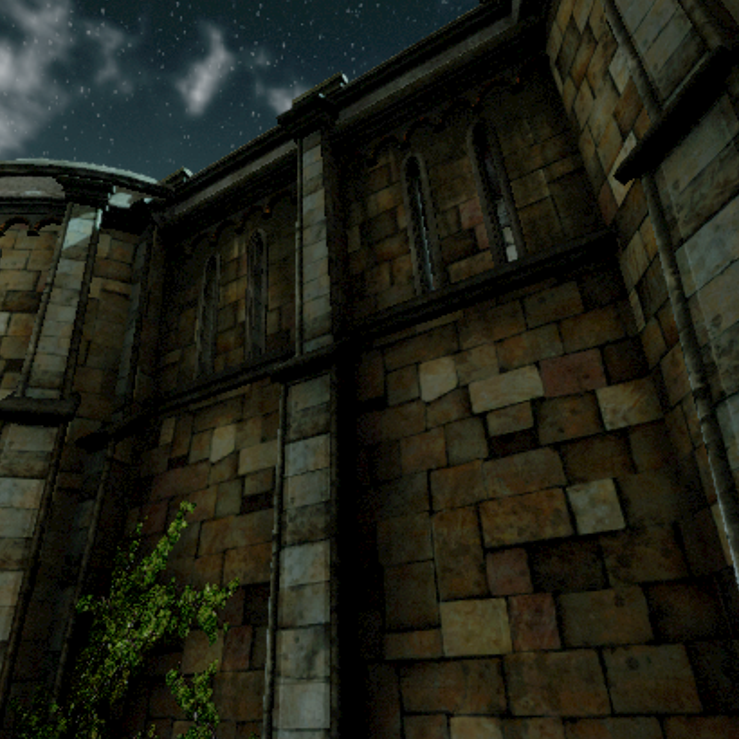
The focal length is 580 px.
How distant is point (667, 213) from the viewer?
4285 millimetres

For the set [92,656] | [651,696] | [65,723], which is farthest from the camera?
[92,656]

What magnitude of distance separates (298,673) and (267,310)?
16.5 ft

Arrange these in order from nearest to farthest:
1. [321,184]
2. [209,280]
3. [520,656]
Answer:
[520,656] < [321,184] < [209,280]

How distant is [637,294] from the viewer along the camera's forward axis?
5646mm

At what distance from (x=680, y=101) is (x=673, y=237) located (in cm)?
91

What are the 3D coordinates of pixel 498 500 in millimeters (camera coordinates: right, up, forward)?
(1167, -1209, 5402)

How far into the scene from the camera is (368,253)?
792cm

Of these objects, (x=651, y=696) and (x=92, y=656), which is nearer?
(x=651, y=696)

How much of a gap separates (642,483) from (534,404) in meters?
1.20

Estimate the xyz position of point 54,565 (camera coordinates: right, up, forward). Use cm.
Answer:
(-406, -252, 703)

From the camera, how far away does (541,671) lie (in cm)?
454

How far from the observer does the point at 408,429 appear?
6.26 m

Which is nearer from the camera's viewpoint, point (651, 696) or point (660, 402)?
point (651, 696)

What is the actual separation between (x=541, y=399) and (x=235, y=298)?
5127 mm

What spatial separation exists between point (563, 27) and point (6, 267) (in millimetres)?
8897

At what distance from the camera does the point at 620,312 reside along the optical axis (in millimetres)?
5787

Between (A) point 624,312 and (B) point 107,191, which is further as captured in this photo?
(B) point 107,191

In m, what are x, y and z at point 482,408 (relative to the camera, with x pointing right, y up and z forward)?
(1.12, -0.40, 5.97)

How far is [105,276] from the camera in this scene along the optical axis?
955 centimetres

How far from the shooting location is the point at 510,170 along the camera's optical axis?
734cm

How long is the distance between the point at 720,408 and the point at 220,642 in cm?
518

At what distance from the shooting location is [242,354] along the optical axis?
8.30 meters
